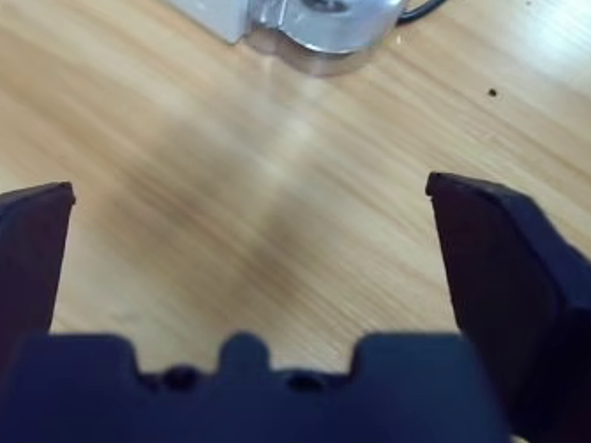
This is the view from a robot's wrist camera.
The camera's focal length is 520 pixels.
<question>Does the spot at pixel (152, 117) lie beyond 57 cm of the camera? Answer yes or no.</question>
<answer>no</answer>
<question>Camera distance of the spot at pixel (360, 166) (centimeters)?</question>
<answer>28.5</answer>
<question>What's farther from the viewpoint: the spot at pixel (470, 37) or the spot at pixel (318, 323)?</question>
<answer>spot at pixel (470, 37)</answer>
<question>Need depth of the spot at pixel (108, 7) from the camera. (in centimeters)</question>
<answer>28.5</answer>
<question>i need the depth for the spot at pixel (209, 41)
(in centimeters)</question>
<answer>28.9</answer>
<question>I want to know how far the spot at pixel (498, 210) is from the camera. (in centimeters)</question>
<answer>9.8</answer>
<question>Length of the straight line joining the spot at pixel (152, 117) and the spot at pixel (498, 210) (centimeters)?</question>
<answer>21.7</answer>
